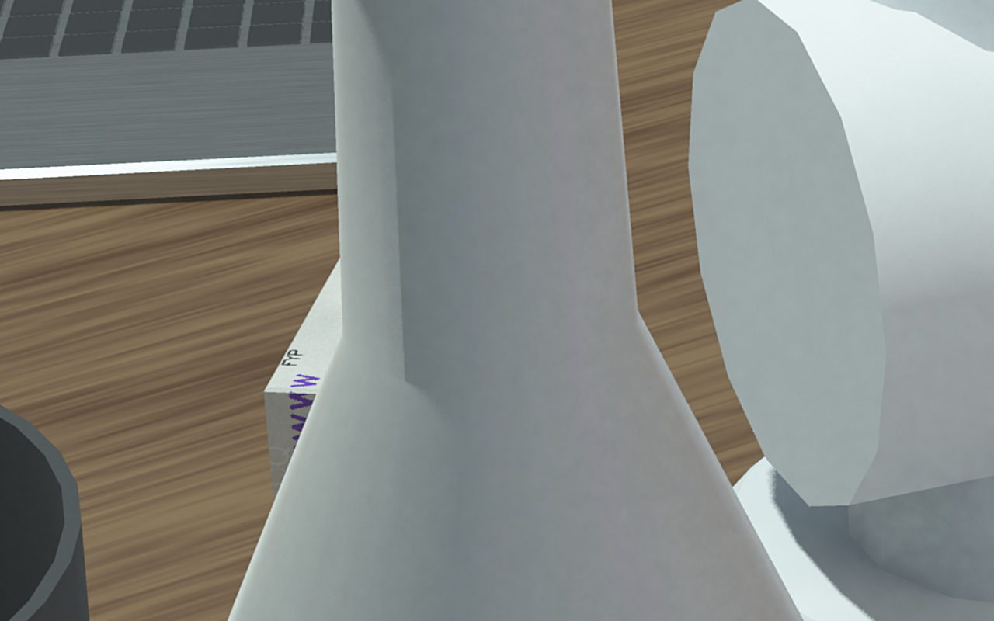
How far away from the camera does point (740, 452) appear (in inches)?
35.33

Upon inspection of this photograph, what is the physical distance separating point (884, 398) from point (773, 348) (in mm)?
57

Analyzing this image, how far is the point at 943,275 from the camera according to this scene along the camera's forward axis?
69.8 cm

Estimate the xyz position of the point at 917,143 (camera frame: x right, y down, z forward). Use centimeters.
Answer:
(7.8, -3.1, 69.9)

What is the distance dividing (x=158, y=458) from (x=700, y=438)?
513mm

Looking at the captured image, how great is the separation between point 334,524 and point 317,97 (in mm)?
698

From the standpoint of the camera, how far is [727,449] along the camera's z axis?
89.9cm

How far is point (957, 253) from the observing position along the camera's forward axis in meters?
0.698

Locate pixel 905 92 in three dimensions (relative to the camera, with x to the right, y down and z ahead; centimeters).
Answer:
(7.6, -4.1, 70.3)

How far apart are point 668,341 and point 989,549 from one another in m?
0.218

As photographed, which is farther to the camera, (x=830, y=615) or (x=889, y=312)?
(x=830, y=615)

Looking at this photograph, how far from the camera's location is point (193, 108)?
3.572 feet

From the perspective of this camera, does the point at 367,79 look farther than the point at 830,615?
No

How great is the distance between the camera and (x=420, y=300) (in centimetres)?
38.9

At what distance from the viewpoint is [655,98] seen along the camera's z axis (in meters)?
1.109

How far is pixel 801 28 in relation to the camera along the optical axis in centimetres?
71.3

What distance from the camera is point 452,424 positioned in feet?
1.285

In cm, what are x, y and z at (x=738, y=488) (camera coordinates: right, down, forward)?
(5.2, 3.8, 80.6)

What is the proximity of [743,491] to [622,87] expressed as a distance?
0.333m

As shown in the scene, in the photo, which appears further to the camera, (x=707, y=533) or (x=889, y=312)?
(x=889, y=312)

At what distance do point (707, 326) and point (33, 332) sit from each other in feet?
0.578

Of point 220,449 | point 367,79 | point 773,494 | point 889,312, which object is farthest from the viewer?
point 220,449

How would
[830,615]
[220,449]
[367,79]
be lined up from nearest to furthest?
1. [367,79]
2. [830,615]
3. [220,449]
